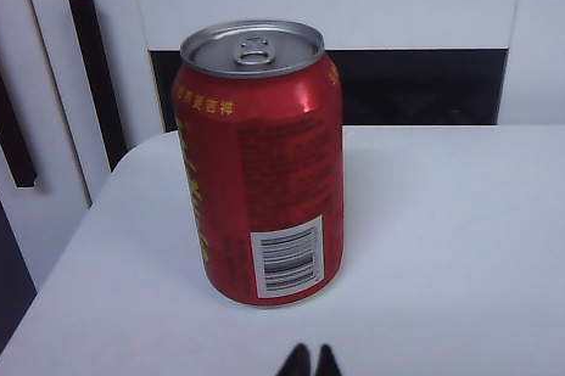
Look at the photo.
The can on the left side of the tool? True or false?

True

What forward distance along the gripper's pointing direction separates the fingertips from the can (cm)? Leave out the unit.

10.6

